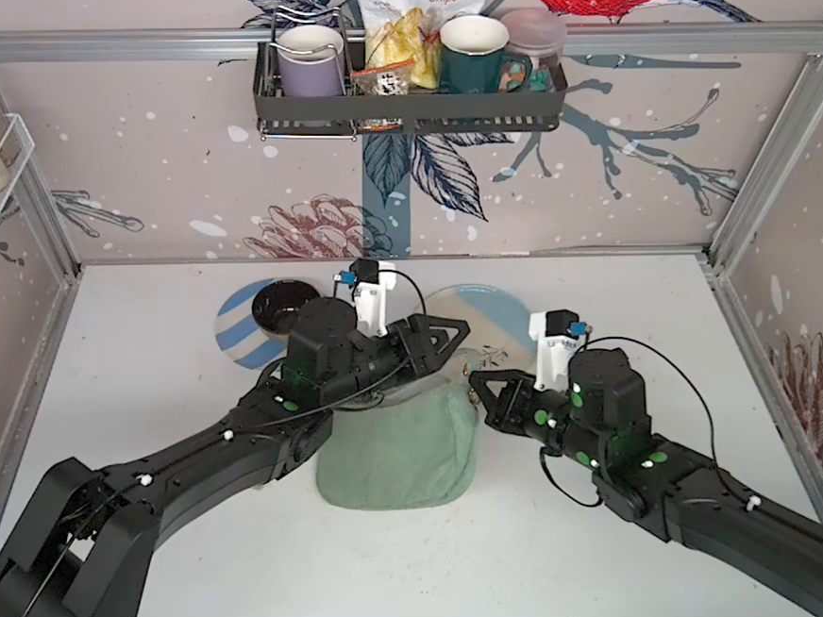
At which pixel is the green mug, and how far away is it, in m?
(476, 53), 0.813 m
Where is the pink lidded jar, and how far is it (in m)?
(537, 35), 0.860 m
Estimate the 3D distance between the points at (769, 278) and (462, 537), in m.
0.690
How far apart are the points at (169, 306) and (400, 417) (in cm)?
49.4
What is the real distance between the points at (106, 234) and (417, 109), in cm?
65.0
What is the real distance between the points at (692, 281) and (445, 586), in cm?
71.3
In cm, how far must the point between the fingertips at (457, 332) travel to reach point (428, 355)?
8.7
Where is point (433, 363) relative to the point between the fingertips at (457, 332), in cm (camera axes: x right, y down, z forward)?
-3.6, 3.1, -7.4
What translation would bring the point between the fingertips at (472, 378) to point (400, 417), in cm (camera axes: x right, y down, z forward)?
-8.5, 5.3, 4.0
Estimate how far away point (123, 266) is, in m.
1.263
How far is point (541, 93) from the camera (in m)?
0.900
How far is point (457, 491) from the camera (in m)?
0.804
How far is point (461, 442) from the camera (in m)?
0.794
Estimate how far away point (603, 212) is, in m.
1.251
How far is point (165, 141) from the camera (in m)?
1.103
